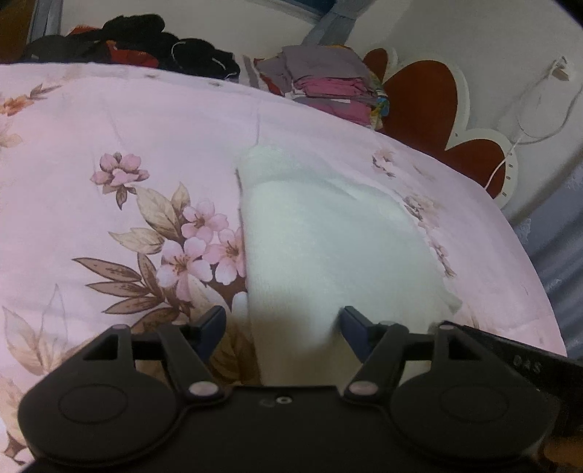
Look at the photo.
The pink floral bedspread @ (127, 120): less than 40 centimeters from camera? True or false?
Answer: true
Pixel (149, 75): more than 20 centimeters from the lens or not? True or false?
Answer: true
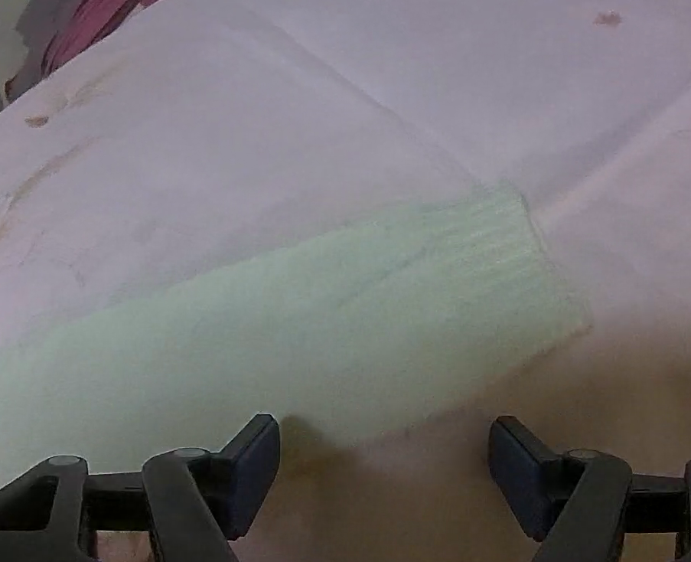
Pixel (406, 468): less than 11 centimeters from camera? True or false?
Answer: false
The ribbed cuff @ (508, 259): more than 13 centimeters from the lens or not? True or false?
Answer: true
